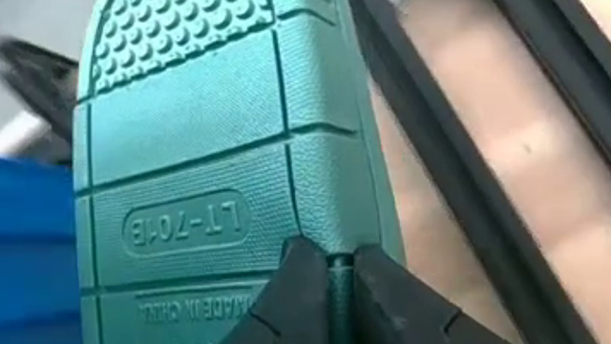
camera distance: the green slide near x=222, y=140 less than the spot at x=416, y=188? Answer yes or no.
Yes
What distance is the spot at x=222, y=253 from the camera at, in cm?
11.7 cm
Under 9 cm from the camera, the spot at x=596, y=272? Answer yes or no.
No
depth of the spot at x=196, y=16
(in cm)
13.2 cm
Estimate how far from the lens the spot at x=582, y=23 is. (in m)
0.189 m
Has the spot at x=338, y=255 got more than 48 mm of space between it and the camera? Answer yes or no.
Yes
